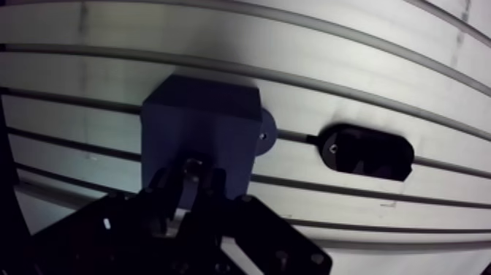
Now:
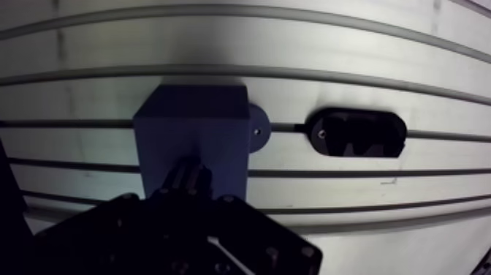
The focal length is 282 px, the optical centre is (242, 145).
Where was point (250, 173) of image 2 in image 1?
[252, 177]
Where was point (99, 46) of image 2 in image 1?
[123, 26]
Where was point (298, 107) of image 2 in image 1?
[312, 119]
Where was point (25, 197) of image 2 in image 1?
[18, 170]
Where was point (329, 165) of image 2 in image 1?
[334, 180]
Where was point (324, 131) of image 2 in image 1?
[335, 146]
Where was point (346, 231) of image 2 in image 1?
[340, 248]
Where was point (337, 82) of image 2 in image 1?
[356, 99]
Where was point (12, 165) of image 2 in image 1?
[10, 135]
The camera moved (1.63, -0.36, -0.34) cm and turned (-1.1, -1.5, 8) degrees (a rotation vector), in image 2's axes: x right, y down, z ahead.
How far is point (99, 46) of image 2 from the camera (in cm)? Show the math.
Same point in image 1: (123, 26)
Lens distortion: too large to triangulate
Depth by eye ≈ 20.7 cm
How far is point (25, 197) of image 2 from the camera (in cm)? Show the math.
Same point in image 1: (18, 170)
Lens distortion: too large to triangulate
Depth by eye ≈ 28.7 cm
